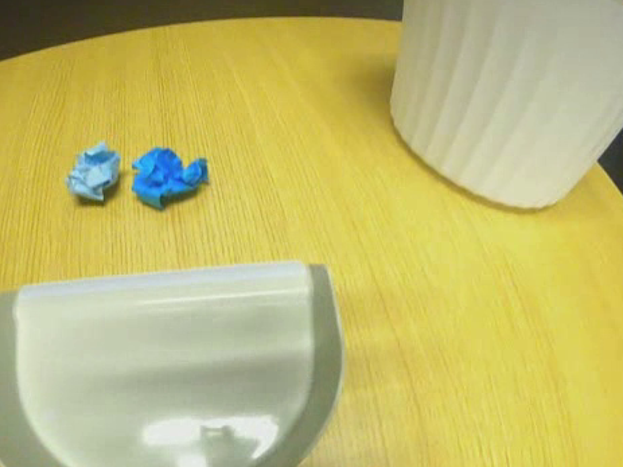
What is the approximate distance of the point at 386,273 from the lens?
0.754ft

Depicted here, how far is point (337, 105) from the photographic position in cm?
32.5

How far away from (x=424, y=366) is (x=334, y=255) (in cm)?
7.8

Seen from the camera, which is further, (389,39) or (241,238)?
(389,39)

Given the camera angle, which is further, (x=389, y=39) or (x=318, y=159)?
(x=389, y=39)

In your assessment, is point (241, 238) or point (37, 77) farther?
point (37, 77)

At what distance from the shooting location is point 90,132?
0.279 meters

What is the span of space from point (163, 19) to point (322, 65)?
17.4 centimetres

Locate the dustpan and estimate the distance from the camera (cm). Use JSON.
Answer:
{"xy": [163, 377], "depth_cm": 17.1}

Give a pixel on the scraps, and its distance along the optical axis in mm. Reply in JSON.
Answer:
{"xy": [147, 179], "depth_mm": 232}

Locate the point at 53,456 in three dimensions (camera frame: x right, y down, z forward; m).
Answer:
(-0.103, 0.103, 0.137)

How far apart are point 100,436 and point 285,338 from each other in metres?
0.095

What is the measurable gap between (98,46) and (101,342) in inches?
13.91

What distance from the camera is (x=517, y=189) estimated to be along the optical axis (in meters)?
0.263

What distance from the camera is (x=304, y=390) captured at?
179 mm

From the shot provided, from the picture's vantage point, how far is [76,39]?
1.247ft

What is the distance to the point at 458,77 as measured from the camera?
9.04 inches

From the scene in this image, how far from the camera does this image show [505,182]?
263mm

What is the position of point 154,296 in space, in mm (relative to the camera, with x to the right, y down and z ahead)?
(-71, 32, 190)

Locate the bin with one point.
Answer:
(513,61)
